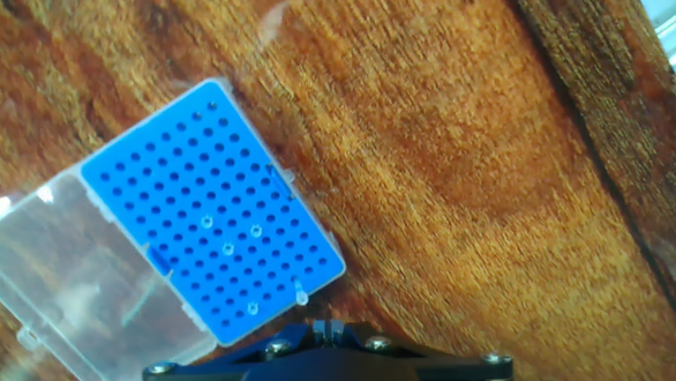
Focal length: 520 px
**Report the depth value at the spot at pixel (596, 14). Use cm.**
around 28.4 cm

**What depth does the camera see the spot at pixel (105, 241) at? Use cm.**
around 29.4 cm

**What is the distance between the camera and the spot at pixel (599, 321)? Use cm.**
around 34.2 cm

**distance from camera to the spot at pixel (241, 262)? Use cm.**
around 27.3 cm

**Tell me how far into the scene the spot at pixel (87, 88) sits, measured from the camera. Use cm.**
around 27.3 cm

**Compute the norm of the vector from the spot at pixel (596, 14) to the spot at pixel (241, 262). Use cm.**
around 23.4 cm

**How far away from the viewer does the spot at pixel (462, 79) sit? Use cm.**
around 28.9 cm

